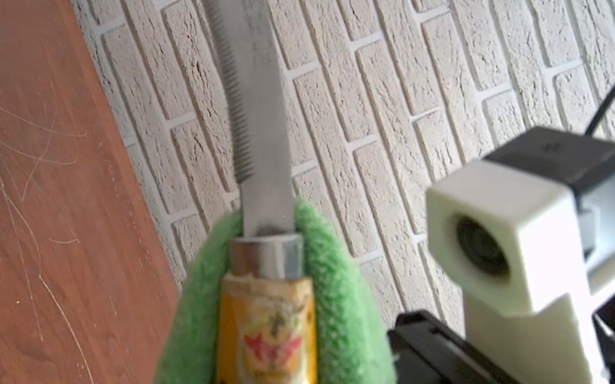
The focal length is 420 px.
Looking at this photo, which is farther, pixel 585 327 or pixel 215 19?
pixel 585 327

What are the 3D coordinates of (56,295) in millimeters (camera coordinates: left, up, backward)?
(192, -73, -311)

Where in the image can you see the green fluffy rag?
(341, 296)

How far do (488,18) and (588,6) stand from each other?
4.96 inches

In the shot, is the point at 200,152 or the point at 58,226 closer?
the point at 58,226

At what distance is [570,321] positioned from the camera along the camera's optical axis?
0.391ft

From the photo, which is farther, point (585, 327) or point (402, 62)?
point (402, 62)

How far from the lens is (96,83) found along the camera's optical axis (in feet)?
1.630

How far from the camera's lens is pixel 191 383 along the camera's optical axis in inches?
2.84

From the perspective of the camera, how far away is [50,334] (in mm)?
293

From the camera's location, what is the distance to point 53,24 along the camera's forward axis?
1.420 ft

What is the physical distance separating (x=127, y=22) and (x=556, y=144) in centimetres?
56.0

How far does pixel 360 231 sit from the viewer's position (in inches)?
23.97

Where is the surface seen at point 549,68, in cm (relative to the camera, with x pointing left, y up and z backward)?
(-31.6, 15.5, -58.2)

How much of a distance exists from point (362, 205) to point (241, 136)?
1.756ft

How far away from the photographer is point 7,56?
336 millimetres

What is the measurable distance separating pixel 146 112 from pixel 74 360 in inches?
13.41

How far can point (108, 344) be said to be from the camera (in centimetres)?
36.2
